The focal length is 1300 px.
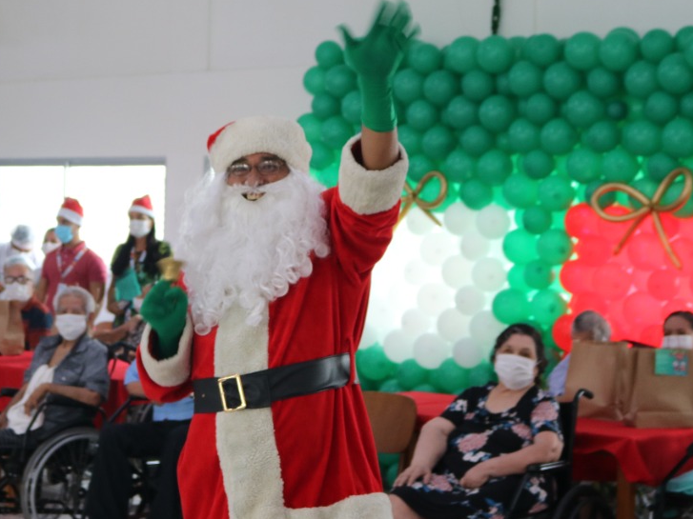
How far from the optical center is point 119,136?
9060mm

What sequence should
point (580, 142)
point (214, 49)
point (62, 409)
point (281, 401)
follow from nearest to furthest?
point (281, 401) → point (62, 409) → point (580, 142) → point (214, 49)

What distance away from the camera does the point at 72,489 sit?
17.9 ft

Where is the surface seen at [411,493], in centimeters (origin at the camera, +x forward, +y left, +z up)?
(439, -22, -79)

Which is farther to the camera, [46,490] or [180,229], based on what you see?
[46,490]

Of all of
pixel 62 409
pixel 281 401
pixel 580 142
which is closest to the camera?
pixel 281 401

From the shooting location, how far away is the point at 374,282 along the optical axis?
24.3 feet

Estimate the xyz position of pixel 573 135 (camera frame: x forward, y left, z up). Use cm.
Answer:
(649, -111, 61)

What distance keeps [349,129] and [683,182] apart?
182 centimetres

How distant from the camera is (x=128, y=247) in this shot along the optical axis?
25.0 ft

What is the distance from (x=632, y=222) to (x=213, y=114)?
324 centimetres

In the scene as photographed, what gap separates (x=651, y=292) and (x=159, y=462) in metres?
2.55

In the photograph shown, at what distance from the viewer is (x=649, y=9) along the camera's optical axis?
22.3 ft

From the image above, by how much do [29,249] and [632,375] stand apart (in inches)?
207

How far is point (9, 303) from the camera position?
6.78 meters

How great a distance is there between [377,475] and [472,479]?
5.61 feet

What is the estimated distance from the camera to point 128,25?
9.03 meters

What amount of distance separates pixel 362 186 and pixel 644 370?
105 inches

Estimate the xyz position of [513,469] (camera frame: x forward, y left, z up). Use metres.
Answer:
(4.37, -0.55, -0.70)

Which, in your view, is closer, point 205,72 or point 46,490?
point 46,490

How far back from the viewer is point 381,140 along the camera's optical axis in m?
2.45

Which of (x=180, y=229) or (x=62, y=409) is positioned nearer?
(x=180, y=229)

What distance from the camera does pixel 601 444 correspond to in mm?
4682
